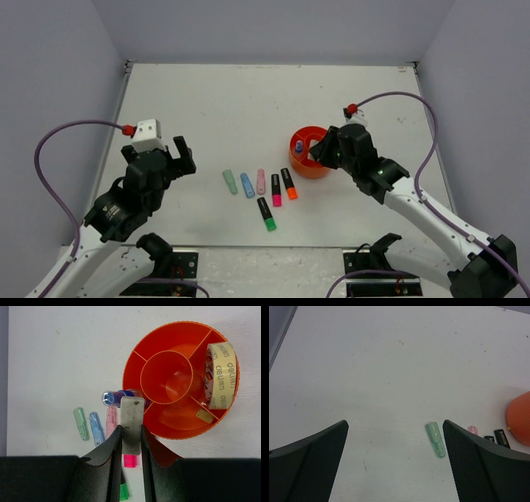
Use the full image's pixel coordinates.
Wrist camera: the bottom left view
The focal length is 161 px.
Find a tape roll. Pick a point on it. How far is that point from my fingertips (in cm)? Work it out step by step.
Where the fingertips would meet: pixel (132, 425), depth ~ 14.9 cm
Tape roll: pixel (222, 375), depth ~ 14.1 cm
Forward = object depth - fingertip depth = 14.1 - 14.9 = -0.8 cm
Right of the fingertips ~ 8.0 cm
Down from the fingertips ~ -4.5 cm
Distance = sqrt(forward**2 + right**2 + down**2) = sqrt((-0.8)**2 + 8.0**2 + (-4.5)**2) = 9.2 cm
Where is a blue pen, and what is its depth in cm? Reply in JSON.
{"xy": [115, 396], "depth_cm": 17.3}
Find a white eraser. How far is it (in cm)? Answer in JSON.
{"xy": [132, 410], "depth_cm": 14.0}
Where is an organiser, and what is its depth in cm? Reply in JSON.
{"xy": [179, 437], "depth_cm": 20.1}
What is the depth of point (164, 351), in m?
0.182
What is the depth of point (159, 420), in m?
0.276
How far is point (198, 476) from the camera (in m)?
0.035
